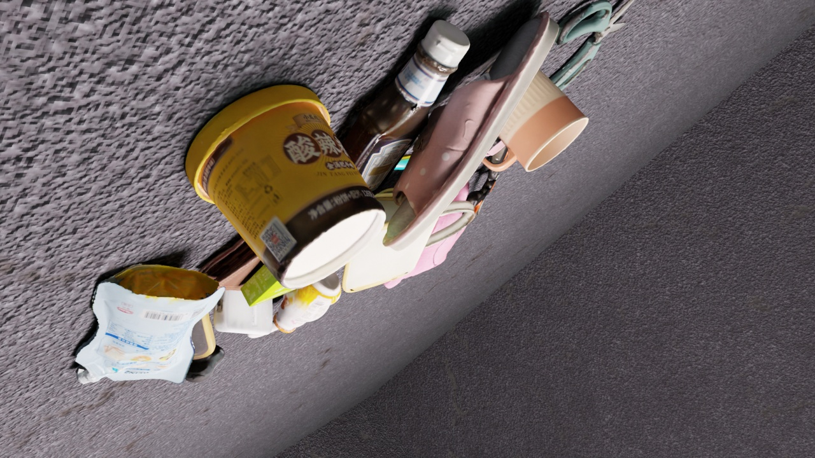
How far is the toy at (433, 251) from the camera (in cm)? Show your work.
Endpoints: (468, 185), (386, 287)
Actual size ≈ 20.1 cm
Apparent size = √((468 - 386)² + (287 - 185)²) = 131 px
Focal length ≈ 580 px
Distance = focal length × actual size / apparent size = 580 × 20.1 / 131 = 89.0 cm
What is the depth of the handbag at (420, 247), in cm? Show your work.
Endpoints: (343, 290), (466, 185)
Actual size ≈ 20.9 cm
Apparent size = √((466 - 343)² + (290 - 185)²) = 162 px
Distance = focal length × actual size / apparent size = 580 × 20.9 / 162 = 74.8 cm
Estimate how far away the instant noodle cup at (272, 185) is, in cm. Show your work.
Endpoints: (232, 102), (332, 273)
Actual size ≈ 15.0 cm
Apparent size = √((332 - 232)² + (273 - 102)²) = 198 px
Distance = focal length × actual size / apparent size = 580 × 15.0 / 198 = 43.9 cm
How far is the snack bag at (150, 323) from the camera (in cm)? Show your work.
Endpoints: (76, 355), (223, 355)
Actual size ≈ 14.2 cm
Apparent size = 223 - 76 = 147 px
Distance = focal length × actual size / apparent size = 580 × 14.2 / 147 = 56.0 cm
